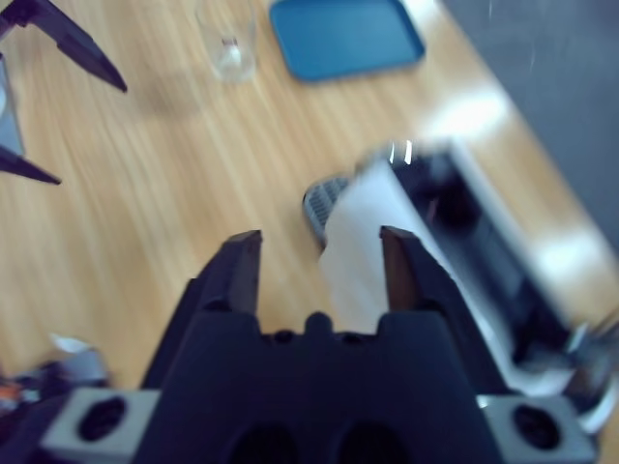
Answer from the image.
**What's farther from the viewpoint: the point at column 354, row 214 or the point at column 85, row 93?**
The point at column 85, row 93.

**Range to the point at column 246, row 221, in cm? Round it.**
37 cm.

**How far off is the point at column 71, row 94 from whoever took this picture, in cm? Round it.**
38 cm.

**Need the closer of the point at column 532, row 131 and the point at column 272, row 150 to the camera.**
The point at column 272, row 150.

**Calculate the distance from the point at column 272, row 150 to the point at column 246, row 221. [cm] Round it.**
11 cm.

